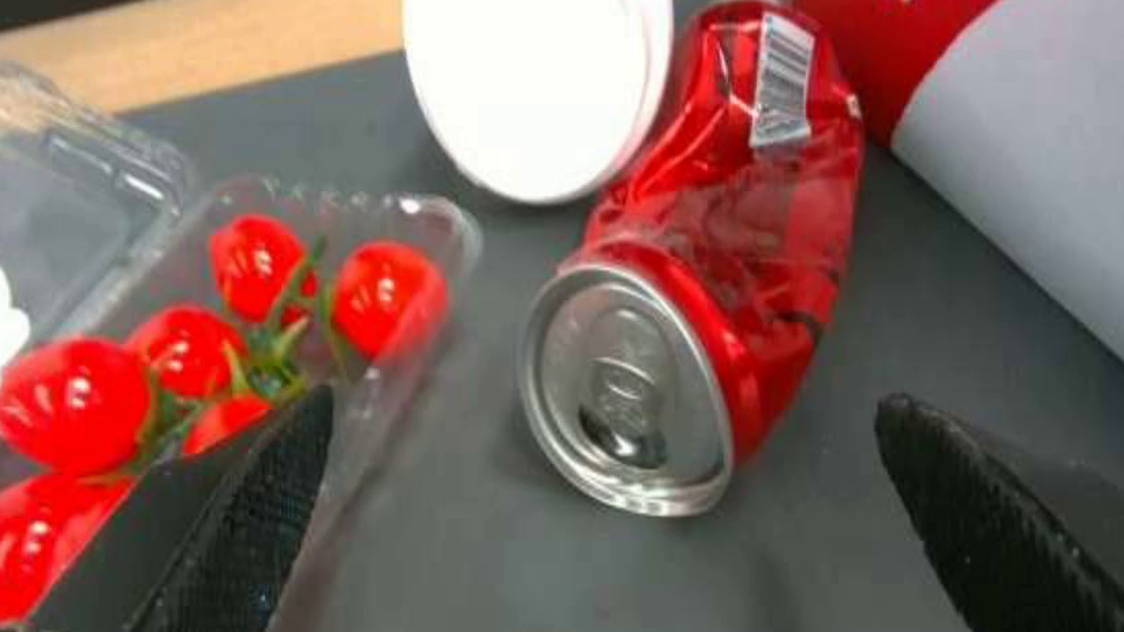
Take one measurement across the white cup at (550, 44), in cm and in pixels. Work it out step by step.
Real size ≈ 8.9 cm
Edge pixels: (404, 44), (671, 44)
Apparent size = 671 − 404 = 267 px
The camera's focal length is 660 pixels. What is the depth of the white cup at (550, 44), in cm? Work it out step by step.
Depth = focal length × real size ÷ apparent size = 660 × 8.9 ÷ 267 = 22.0 cm
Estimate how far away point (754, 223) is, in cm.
17.6
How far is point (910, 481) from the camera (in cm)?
11.0
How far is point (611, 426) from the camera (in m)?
0.16
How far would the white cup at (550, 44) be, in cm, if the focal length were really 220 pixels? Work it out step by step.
Depth = focal length × real size ÷ apparent size = 220 × 8.9 ÷ 267 = 7.3 cm
